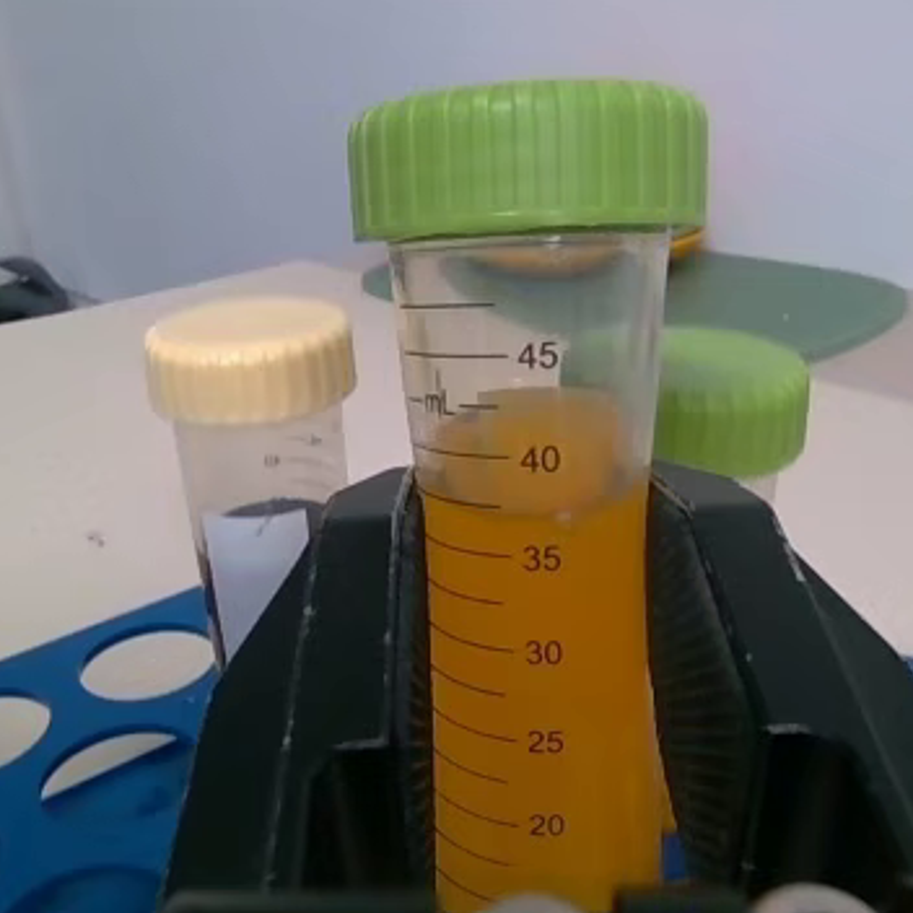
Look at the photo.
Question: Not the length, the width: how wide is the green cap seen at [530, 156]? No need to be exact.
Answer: 1cm

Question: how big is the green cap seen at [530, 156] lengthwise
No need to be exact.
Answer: 3cm

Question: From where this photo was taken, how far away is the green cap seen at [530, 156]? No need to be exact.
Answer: 8cm

